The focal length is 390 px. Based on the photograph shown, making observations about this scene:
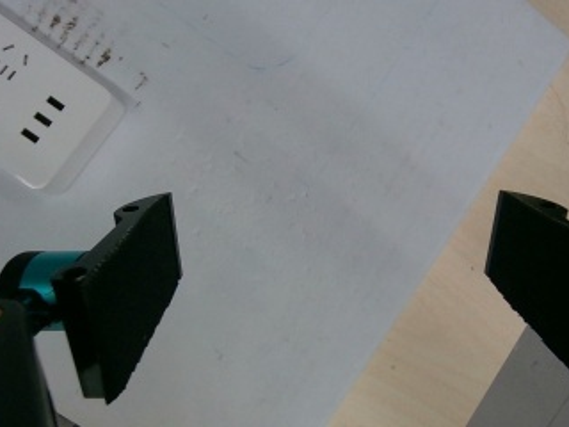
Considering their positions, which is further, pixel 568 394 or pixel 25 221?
pixel 568 394

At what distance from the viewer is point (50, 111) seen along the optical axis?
272mm

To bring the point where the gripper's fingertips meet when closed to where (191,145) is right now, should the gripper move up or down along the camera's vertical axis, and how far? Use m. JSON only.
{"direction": "up", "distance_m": 0.061}

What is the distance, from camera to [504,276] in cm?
10.0

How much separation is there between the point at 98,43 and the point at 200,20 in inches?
3.18

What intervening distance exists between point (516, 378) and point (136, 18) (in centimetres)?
124.3

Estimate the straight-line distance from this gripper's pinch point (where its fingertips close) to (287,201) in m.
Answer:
0.201

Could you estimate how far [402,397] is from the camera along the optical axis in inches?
13.11

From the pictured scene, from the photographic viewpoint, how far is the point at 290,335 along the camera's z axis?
311mm

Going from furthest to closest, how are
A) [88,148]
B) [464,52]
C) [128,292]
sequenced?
[464,52] > [88,148] > [128,292]

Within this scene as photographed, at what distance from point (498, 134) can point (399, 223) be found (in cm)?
12.0

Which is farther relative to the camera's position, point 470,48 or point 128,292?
point 470,48

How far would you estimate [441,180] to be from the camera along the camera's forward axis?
324 millimetres

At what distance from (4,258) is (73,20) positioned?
0.190 metres

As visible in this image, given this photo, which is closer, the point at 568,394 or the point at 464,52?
the point at 464,52

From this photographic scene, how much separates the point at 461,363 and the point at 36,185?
0.369m

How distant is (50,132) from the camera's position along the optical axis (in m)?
0.271

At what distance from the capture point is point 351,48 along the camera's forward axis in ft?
1.055

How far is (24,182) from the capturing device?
0.886 feet

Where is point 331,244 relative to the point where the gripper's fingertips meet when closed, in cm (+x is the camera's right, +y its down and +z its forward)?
(2.7, 1.9, 20.3)

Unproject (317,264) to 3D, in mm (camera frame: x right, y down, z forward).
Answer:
(27, 41, 313)

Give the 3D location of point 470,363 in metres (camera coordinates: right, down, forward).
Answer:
(0.166, 0.134, 0.339)

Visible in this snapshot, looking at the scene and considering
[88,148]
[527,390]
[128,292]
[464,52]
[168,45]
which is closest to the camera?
[128,292]

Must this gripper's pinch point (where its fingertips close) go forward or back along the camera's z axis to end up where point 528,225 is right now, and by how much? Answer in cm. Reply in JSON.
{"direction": "back", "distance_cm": 2.4}

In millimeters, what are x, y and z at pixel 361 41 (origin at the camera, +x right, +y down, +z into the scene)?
(65, -144, 323)

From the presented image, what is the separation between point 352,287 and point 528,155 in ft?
0.677

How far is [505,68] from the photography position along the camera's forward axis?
33.3 cm
